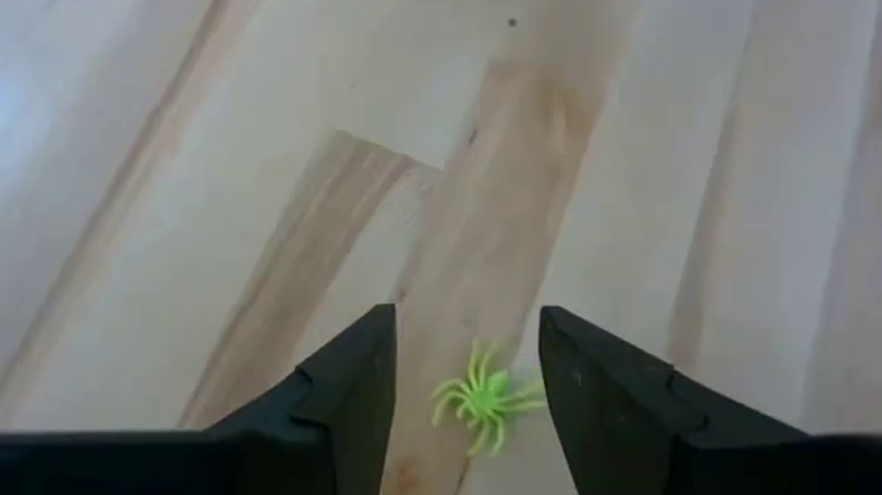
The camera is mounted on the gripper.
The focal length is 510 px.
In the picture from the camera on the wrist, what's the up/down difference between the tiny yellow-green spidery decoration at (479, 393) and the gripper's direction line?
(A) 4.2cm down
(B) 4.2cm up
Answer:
A
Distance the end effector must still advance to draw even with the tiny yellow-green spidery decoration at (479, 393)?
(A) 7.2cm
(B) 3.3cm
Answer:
B
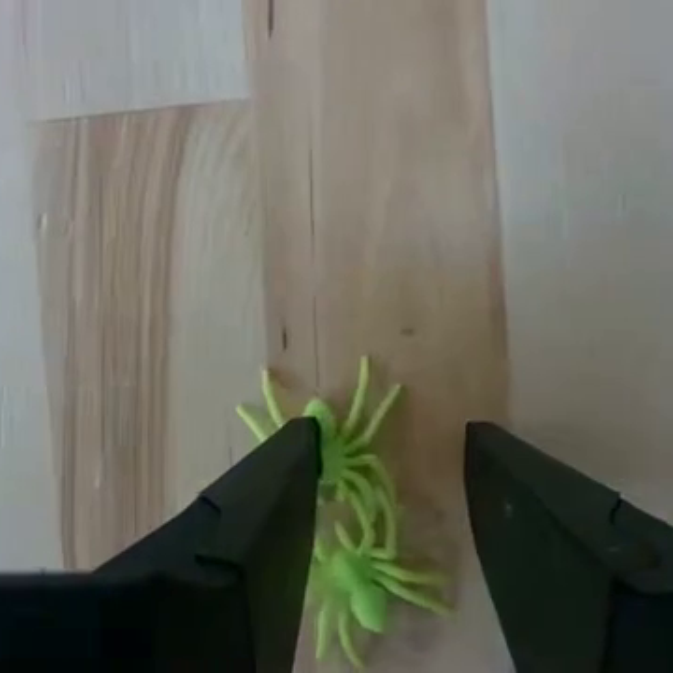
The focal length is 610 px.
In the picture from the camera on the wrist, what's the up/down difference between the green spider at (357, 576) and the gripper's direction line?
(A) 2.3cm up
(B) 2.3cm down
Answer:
B
